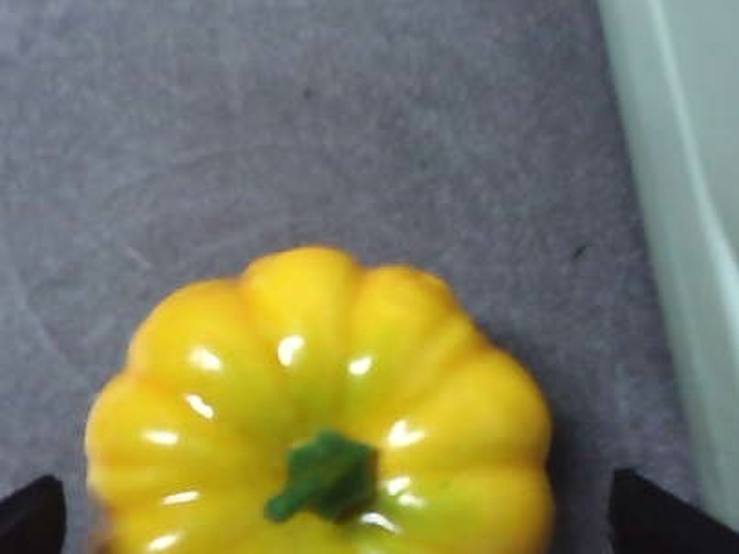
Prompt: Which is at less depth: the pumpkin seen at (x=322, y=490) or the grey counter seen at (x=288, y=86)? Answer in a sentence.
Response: That would be the pumpkin.

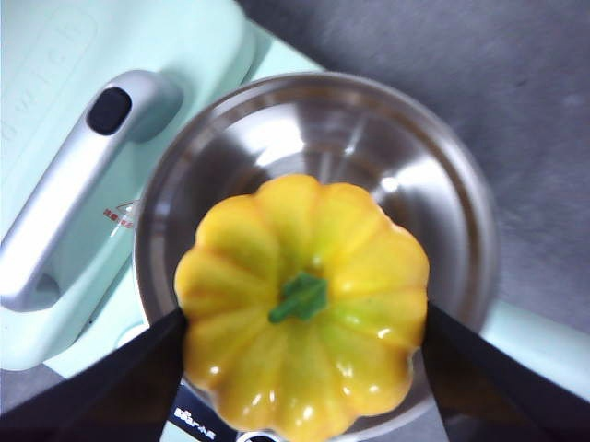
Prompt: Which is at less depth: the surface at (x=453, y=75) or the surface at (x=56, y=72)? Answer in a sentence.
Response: That would be the surface at (x=56, y=72).

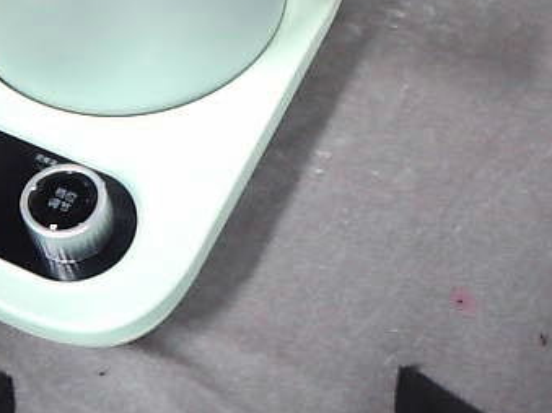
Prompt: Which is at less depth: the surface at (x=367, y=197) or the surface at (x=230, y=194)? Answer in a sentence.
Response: That would be the surface at (x=230, y=194).

